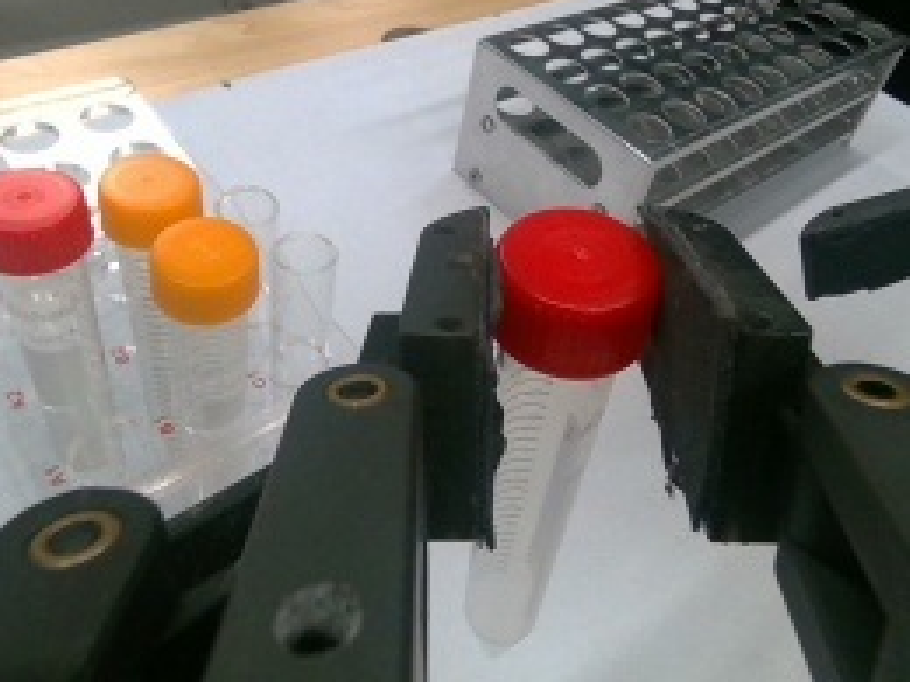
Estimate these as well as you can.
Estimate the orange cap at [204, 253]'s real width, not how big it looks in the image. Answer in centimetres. ~1.9 centimetres.
